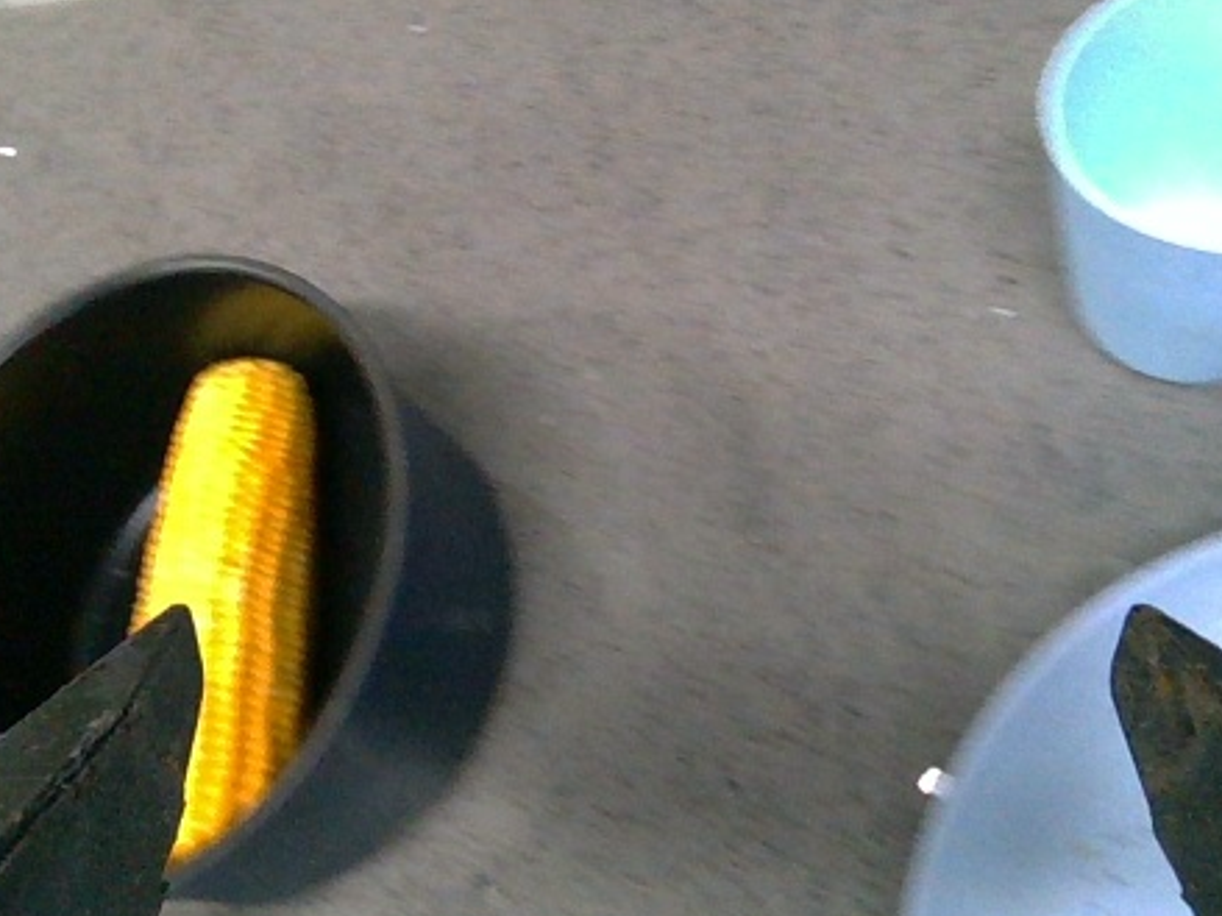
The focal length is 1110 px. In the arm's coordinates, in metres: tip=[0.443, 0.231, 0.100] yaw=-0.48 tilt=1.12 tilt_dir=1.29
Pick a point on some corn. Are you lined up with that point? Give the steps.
Corn: pixel (226, 555)
Where the gripper would land, going straight down: (885, 903)
Gap right in the image ≈ -0.162 m
Gap up in the image ≈ 0.089 m
Image right, in the arm's axes = (cos(yaw), sin(yaw)) = (cos(-0.48), sin(-0.48)) = (0.887, -0.462)
Image up, in the arm's axes = (-sin(yaw), cos(yaw)) = (0.462, 0.887)
Move = gap right × image right + gap up × image up = -0.162 × (0.887, -0.462) + 0.089 × (0.462, 0.887) = (-0.103, 0.154) m
Goal = tip + move = (0.443, 0.231) + (-0.103, 0.154) = (0.340, 0.385) m
Length of the move = √((-0.103)² + 0.154²) = 0.185 m
Lined up (within 0.02 m)? 0.185 ≥ 0.02, so no
